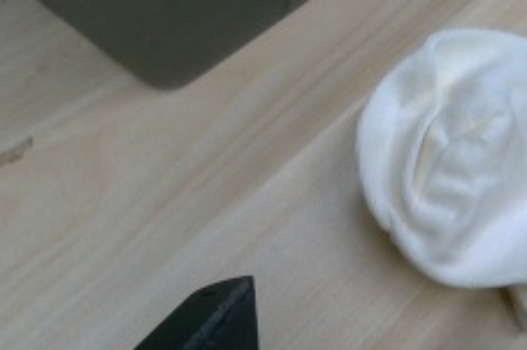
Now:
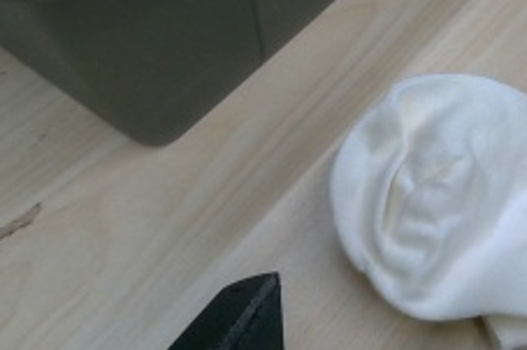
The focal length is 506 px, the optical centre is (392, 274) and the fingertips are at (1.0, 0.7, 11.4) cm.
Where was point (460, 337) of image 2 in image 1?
[486, 309]
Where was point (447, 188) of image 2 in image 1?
[485, 145]
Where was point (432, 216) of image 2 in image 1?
[468, 174]
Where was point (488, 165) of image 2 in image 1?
[526, 129]
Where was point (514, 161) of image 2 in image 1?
out of view
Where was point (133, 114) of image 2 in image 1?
[144, 47]
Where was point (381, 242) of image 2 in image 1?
[410, 198]
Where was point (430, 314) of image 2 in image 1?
[458, 279]
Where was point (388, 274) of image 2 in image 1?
[415, 234]
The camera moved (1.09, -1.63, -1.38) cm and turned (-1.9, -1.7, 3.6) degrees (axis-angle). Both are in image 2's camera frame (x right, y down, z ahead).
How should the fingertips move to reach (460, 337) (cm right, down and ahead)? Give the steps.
Match in image 1: (486, 309)
Lens distortion: small
Without the rotation = (486, 309) rotated by (1.9, 1.7, -3.6) degrees = (503, 286)
Disparity in y = 286 − 337 = -51 px
Pixels from centre = 286 − 274 = 12 px
Depth = (focal length × move down − pixels from centre × move ahead) / disparity = (506 × (-1.63) − 12 × (-1.38)) / (-51) = (-824.78 − (-16.56)) / (-51) = -808.22 / (-51) = 15.8 cm
Right of the camera = (x − centre x) × depth / focal length = (460 − 392) × 15.8 / 506 = 2.1 cm
Down from the camera = (y − centre y) × depth / focal length = (337 − 274) × 15.8 / 506 = 2.0 cm
From the fingertips = (right, down, depth) − fingertips = (2.1, 2.0, 15.8) − (1.0, 0.7, 11.4) = (1.1, 1.3, 4.4) cm
Between the fingers? no
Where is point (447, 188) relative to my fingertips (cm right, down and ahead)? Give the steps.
Match in image 1: (485, 145)
Lens distortion: small
Without the rotation = (485, 145) rotated by (1.9, 1.7, -3.6) degrees = (493, 120)
Disparity in y = 120 − 188 = -68 px
Pixels from centre = 120 − 274 = -154 px
Depth = (focal length × move down − pixels from centre × move ahead) / disparity = (506 × (-1.63) − (-154) × (-1.38)) / (-68) = (-824.78 − 212.52) / (-68) = -1037.3 / (-68) = 15.3 cm
Right of the camera = (x − centre x) × depth / focal length = (447 − 392) × 15.3 / 506 = 1.7 cm
Down from the camera = (y − centre y) × depth / focal length = (188 − 274) × 15.3 / 506 = -2.6 cm
From the fingertips = (right, down, depth) − fingertips = (1.7, -2.6, 15.3) − (1.0, 0.7, 11.4) = (0.7, -3.3, 3.9) cm
Between the fingers? no
